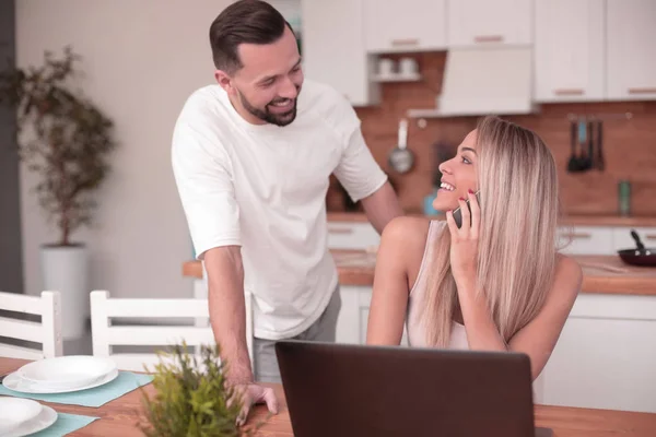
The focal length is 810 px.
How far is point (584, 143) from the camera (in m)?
4.96
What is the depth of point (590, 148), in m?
4.97
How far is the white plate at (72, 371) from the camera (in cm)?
181.2
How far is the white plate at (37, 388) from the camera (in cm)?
174.0
